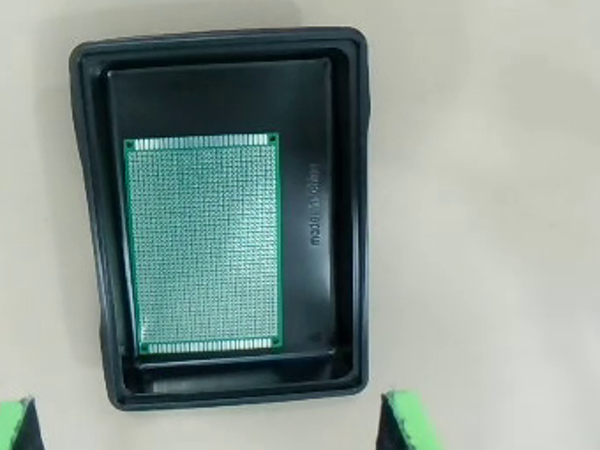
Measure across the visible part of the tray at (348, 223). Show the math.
Real span ~ 13.1 cm
Edge pixels: (92, 227), (365, 209)
Span in pixels = sqrt((365 - 92)**2 + (227 - 209)**2) = 274 px
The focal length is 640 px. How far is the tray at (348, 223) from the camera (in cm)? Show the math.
Depth = focal length * real span / span in pixels = 640 * 13.1 / 274 = 30.6 cm
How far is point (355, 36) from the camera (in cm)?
27.9
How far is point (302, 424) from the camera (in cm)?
36.3
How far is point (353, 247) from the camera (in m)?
0.308
